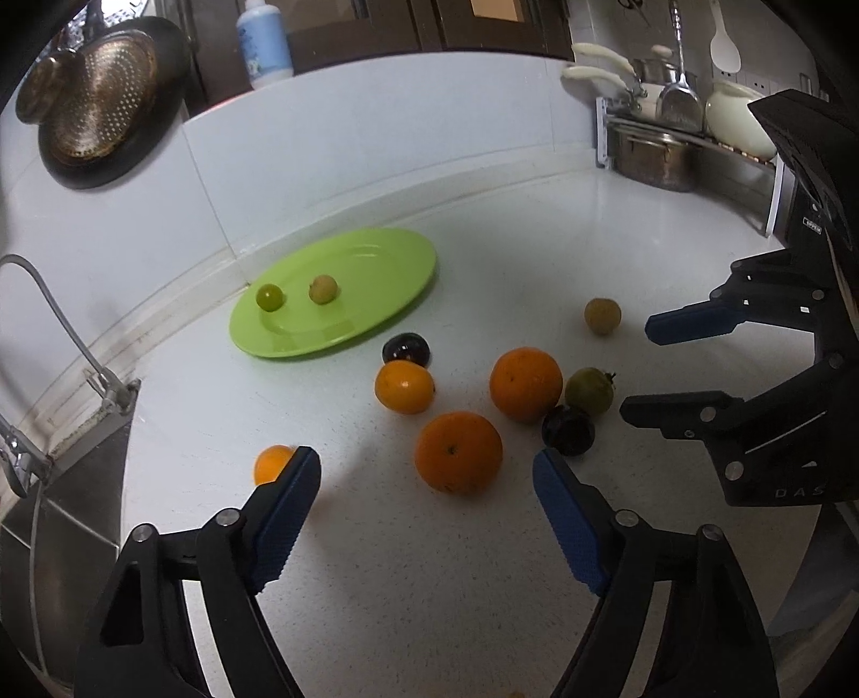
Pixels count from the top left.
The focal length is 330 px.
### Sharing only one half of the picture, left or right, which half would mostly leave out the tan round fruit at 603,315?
left

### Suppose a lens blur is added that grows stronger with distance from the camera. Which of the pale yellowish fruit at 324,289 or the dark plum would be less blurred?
the dark plum

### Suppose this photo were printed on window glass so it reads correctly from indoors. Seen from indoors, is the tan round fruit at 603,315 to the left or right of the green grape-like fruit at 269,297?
right

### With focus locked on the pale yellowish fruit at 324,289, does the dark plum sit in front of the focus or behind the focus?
in front of the focus

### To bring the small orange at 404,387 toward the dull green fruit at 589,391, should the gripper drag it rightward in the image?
yes

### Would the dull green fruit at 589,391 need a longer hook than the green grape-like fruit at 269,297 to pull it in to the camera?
no

